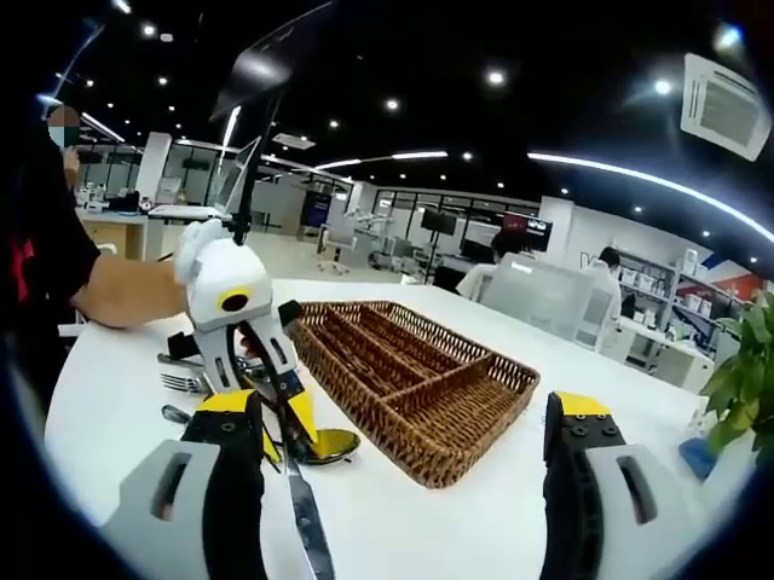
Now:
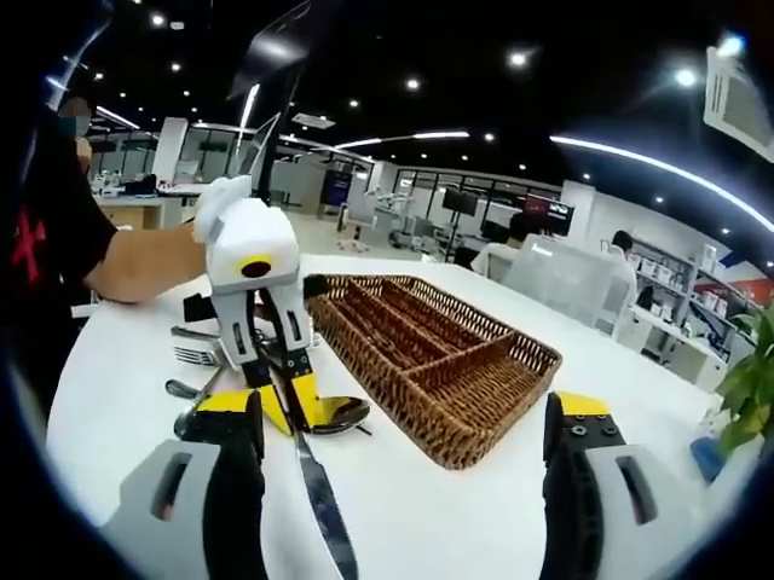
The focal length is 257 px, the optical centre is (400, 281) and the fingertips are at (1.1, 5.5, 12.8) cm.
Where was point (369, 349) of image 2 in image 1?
[348, 377]
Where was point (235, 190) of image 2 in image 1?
[208, 233]
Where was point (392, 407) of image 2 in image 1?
[372, 431]
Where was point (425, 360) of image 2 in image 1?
[403, 385]
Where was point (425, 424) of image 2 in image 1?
[404, 447]
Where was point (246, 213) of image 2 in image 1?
[220, 253]
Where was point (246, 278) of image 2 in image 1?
[225, 313]
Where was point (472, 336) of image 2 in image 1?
[449, 360]
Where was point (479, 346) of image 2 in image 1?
[456, 369]
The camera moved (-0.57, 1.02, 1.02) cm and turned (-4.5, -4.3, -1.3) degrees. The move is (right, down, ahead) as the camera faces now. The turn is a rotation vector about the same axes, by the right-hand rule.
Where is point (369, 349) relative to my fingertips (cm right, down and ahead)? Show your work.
In image 1: (348, 377)
Lens distortion: small
Corrected for the turn = (348, 377) rotated by (4.5, 4.3, 1.3) degrees = (367, 353)
Disparity in y = 353 - 349 = 4 px, too small to triangulate
Estimated depth ≈ 24.9 cm
Right of the camera ≈ -3.1 cm
Down from the camera ≈ 6.8 cm
From the fingertips = (right, down, depth) - fingertips = (-3.1, 6.8, 24.9) - (1.1, 5.5, 12.8) = (-4.2, 1.3, 12.1) cm
Is that point where the fingertips would close? no
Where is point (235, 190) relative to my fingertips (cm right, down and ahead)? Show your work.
In image 1: (208, 233)
Lens distortion: too large to triangulate
Estimated depth ≈ 14.6 cm
Right of the camera ≈ -11.7 cm
Down from the camera ≈ -6.5 cm
From the fingertips = (right, down, depth) - fingertips = (-11.7, -6.5, 14.6) - (1.1, 5.5, 12.8) = (-12.8, -12.0, 1.8) cm
Is that point where the fingertips would close? no
